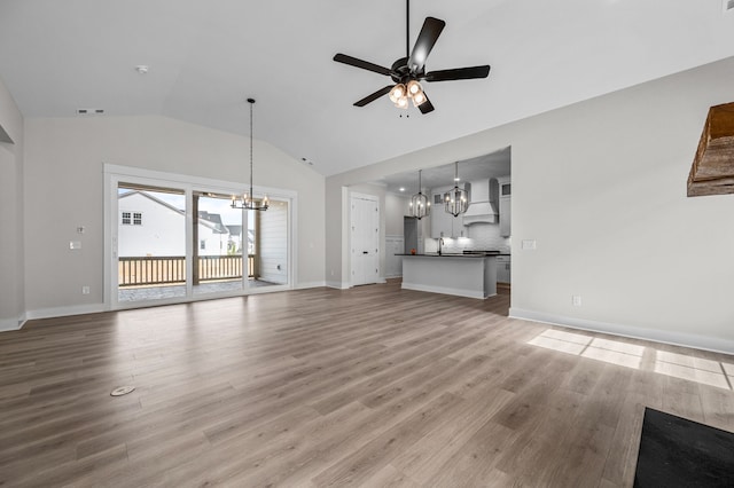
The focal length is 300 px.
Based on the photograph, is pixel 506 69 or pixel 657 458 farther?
pixel 506 69

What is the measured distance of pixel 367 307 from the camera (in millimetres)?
5492

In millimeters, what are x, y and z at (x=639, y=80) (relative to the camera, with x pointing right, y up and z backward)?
(3248, 1949, -3613)

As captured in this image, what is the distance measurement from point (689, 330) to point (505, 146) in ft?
10.6

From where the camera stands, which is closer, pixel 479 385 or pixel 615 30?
pixel 479 385

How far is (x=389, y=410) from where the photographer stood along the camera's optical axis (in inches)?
84.0

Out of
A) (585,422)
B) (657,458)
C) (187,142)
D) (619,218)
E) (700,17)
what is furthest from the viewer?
(187,142)

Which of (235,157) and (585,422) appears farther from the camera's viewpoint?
(235,157)

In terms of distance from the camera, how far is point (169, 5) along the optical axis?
3.20 metres

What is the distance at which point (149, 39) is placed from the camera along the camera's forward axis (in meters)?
3.61

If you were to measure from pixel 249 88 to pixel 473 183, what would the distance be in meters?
6.80

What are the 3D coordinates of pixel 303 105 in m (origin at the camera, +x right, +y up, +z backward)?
(-1.14, 2.48, -5.43)

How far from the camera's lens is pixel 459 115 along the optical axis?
4.83 m

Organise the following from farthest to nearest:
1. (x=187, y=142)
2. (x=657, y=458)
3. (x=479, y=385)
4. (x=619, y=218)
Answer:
(x=187, y=142)
(x=619, y=218)
(x=479, y=385)
(x=657, y=458)

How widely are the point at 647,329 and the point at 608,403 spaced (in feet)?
6.93

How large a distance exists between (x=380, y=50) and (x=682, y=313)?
4.74 m

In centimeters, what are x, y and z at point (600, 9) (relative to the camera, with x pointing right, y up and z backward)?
(237, 239, -308)

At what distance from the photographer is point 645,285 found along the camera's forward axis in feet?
11.9

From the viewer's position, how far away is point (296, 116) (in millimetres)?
5812

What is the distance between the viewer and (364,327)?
13.8ft

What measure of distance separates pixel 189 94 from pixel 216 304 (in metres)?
3.72

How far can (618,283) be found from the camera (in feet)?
12.5

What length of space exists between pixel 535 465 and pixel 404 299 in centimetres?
466
